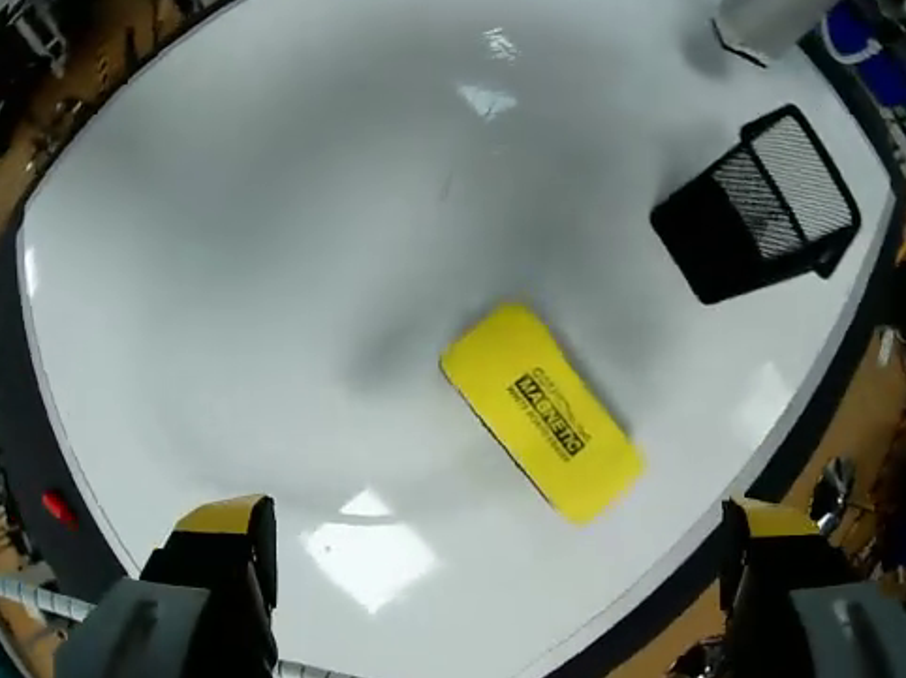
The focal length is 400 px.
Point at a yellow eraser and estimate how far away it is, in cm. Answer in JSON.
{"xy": [508, 367], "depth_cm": 18.1}
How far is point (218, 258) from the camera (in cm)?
18.9
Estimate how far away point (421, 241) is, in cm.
20.7
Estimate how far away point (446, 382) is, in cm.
20.1
